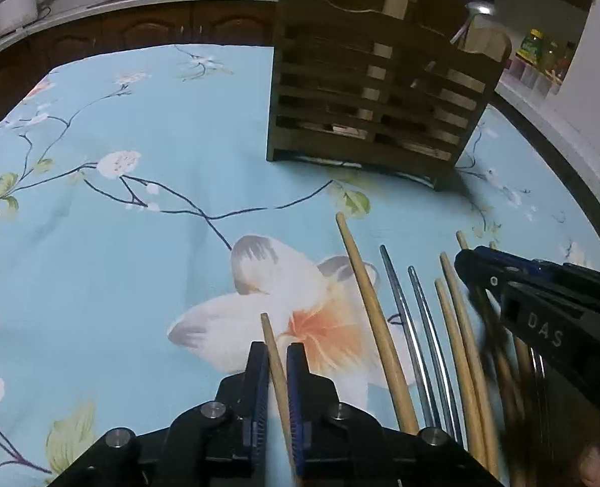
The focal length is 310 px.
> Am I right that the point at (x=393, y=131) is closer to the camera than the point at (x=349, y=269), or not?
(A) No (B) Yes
A
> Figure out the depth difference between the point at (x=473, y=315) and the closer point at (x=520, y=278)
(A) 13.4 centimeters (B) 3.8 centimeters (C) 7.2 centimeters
B
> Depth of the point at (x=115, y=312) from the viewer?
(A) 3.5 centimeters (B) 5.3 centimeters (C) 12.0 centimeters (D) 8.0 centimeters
C
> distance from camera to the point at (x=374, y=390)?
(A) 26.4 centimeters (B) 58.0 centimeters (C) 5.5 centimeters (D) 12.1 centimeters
D
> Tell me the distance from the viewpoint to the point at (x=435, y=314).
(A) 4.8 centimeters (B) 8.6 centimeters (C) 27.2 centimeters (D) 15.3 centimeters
D
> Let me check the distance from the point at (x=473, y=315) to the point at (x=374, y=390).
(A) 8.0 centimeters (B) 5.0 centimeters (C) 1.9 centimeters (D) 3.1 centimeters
A
